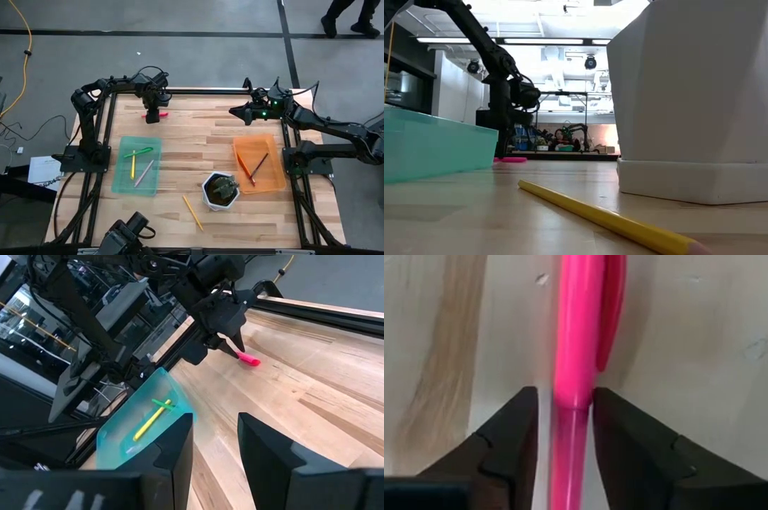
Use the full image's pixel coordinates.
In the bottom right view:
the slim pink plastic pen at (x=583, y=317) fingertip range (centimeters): 2.8
